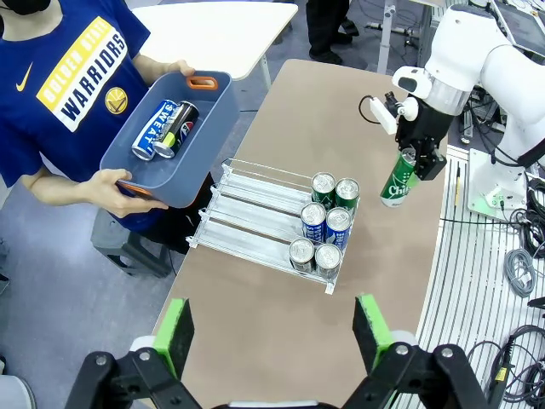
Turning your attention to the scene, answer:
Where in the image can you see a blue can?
[153, 141]

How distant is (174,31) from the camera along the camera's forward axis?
4.218 feet

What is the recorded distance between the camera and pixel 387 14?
4.671 ft

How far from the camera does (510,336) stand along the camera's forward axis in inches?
25.50

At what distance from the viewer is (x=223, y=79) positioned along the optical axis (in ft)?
1.946

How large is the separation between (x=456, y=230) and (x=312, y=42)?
1855 mm

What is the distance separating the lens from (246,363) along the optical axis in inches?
25.07

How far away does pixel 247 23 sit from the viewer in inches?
47.87

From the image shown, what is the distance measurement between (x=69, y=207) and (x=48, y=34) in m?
2.010

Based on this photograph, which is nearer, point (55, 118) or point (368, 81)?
point (55, 118)

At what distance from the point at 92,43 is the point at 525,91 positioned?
79.4cm

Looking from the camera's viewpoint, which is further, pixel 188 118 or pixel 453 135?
pixel 453 135

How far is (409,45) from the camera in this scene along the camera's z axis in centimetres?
230.7

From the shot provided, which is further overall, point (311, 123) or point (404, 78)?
point (311, 123)

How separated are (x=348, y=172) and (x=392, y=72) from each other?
183.7 centimetres

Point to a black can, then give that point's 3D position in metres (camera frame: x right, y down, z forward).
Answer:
(177,130), at (-0.188, -0.149, 0.569)

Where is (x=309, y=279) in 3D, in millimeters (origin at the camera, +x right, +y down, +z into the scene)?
(83, 168, 703)

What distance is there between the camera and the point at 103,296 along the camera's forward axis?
1683mm

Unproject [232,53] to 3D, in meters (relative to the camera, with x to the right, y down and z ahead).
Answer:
(-0.164, -0.616, 1.121)
